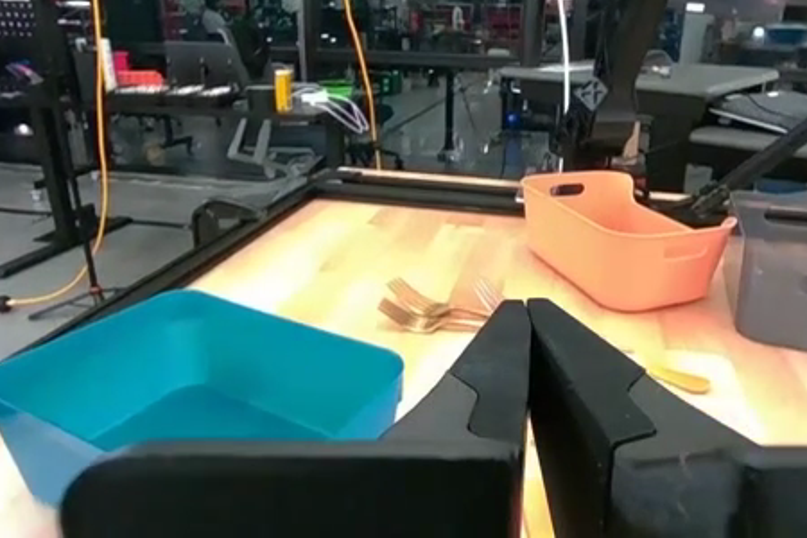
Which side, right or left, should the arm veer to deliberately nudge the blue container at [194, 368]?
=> left
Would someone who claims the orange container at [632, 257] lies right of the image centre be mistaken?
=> no
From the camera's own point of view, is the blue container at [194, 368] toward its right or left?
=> left
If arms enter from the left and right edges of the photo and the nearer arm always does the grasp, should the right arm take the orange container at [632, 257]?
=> yes
